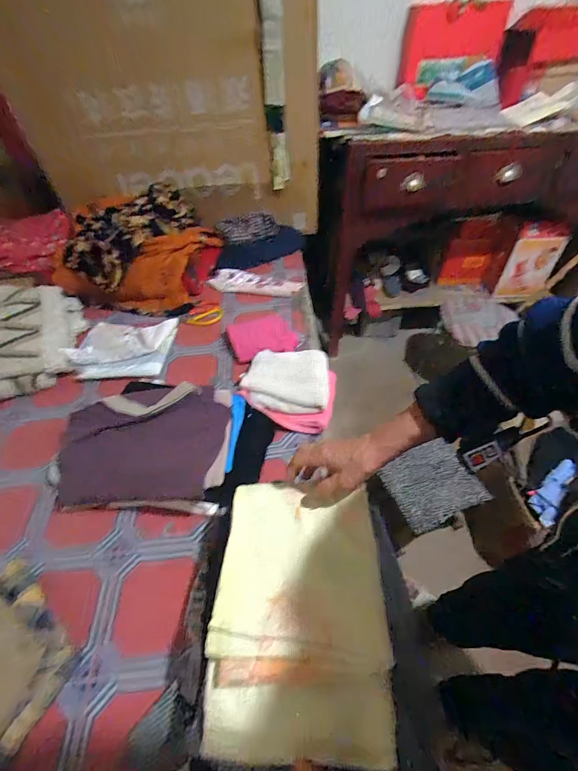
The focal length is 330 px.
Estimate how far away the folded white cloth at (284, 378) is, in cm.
73.5
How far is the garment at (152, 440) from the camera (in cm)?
63.2
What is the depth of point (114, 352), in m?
0.877
